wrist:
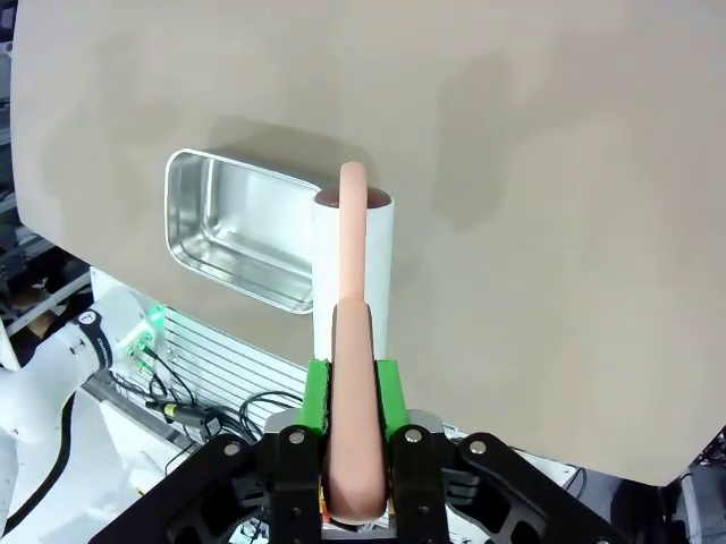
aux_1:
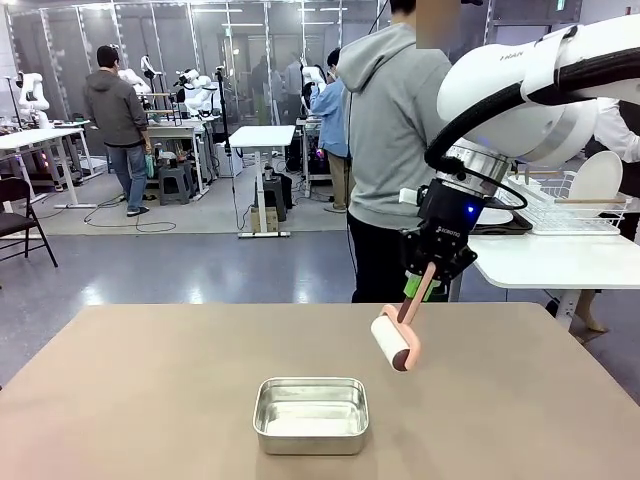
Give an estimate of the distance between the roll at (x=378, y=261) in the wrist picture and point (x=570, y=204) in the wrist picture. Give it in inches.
Around 8.3in, point to point.

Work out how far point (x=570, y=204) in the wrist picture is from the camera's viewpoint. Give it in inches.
I'd say 12.3in.

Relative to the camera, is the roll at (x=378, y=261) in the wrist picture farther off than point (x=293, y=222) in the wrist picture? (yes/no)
no

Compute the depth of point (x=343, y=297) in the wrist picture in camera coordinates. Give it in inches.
That's 6.8in.

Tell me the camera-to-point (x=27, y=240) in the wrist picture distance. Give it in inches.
Roughly 57.0in.

